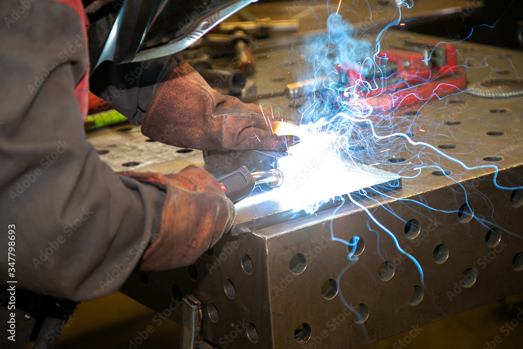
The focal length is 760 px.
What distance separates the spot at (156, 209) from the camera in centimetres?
97.6
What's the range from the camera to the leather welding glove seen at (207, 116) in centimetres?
132.6
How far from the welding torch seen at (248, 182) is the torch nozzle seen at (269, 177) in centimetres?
8.9
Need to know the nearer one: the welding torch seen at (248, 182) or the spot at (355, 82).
welding torch seen at (248, 182)
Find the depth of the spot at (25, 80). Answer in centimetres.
88.1
